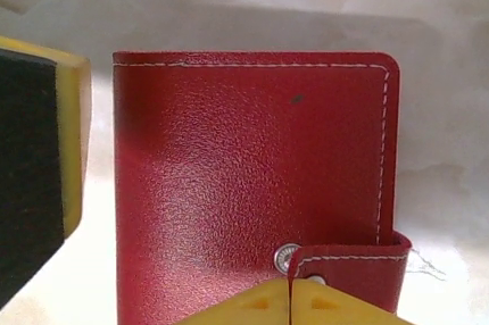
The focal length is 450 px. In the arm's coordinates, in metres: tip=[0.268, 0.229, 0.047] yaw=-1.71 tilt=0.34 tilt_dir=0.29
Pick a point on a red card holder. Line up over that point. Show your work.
Red card holder: pixel (233, 157)
Going straight down, the gripper lands at: (298, 279)
Offset right in the picture ≈ -0.014 m
Offset up in the picture ≈ 0.029 m
Picture right, in the arm's axes = (cos(yaw), sin(yaw)) = (cos(-1.71), sin(-1.71)) = (-0.139, -0.990)
Picture up, in the arm's axes = (-sin(yaw), cos(yaw)) = (0.990, -0.139)
Move = offset right * picture right + offset up * picture up = -0.014 * (-0.139, -0.990) + 0.029 * (0.990, -0.139) = (0.031, 0.010) m
New position = tip + move = (0.268, 0.229) + (0.031, 0.010) = (0.299, 0.239) m
Length of the move = sqrt(0.031^2 + 0.010^2) = 0.033 m
Lined up before the move (within 0.02 m)? 0.033 >= 0.02, so no
